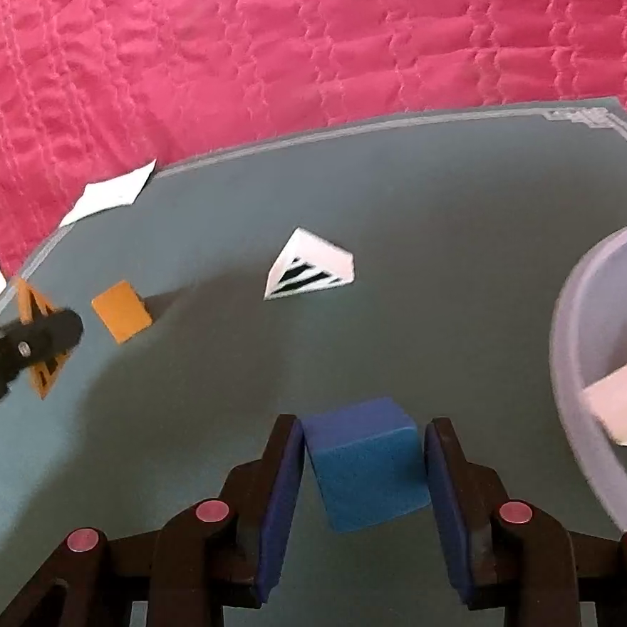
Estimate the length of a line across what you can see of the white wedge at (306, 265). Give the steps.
Real size ≈ 4.3 cm
Edges: (299, 227), (311, 292)
Apparent size = √((311 − 299)² + (292 − 227)²) = 66 px
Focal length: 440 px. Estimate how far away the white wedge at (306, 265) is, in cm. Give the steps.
Distance = focal length × real size ÷ apparent size = 440 × 4.3 ÷ 66 = 28.7 cm
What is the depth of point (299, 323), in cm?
25.7
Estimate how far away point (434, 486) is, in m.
0.10
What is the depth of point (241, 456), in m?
0.20
